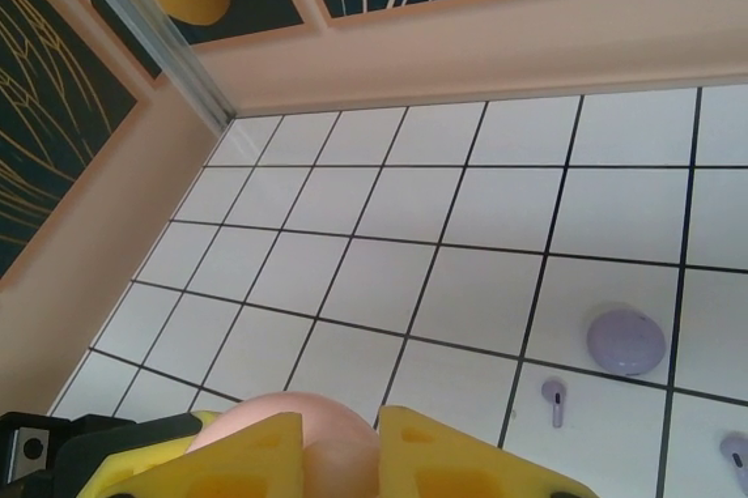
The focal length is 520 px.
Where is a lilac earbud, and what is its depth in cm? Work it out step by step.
Position in the image: (555, 399)
Edge pixels: (553, 379), (553, 426)
Size in pixels = 426 - 379 = 47 px
Physical size ≈ 3.4 cm
Distance = focal length · physical size / size in pixels = 520 · 3.4 / 47 = 37.6 cm
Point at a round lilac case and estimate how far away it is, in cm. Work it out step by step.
Position in the image: (627, 339)
Edge pixels: (602, 366), (651, 317)
Size in pixels = √((651 - 602)² + (366 - 317)²) = 69 px
Physical size ≈ 4.9 cm
Distance = focal length · physical size / size in pixels = 520 · 4.9 / 69 = 36.9 cm
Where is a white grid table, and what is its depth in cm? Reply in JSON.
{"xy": [488, 205], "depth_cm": 50.5}
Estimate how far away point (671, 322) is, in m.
0.374
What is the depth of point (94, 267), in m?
0.713
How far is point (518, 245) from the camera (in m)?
0.466
